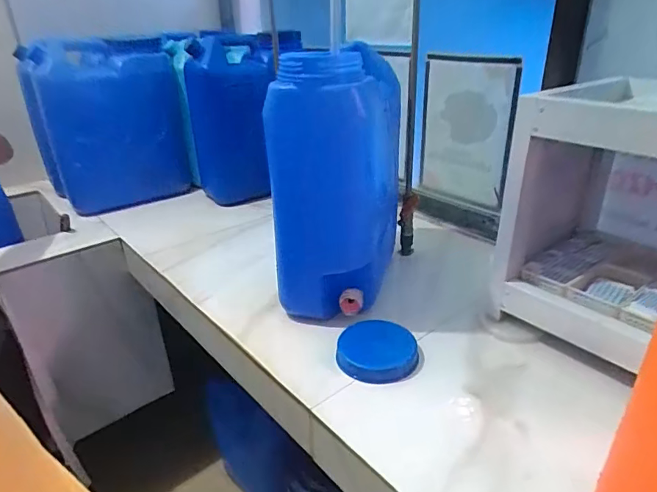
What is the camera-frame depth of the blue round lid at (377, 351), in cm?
70.5
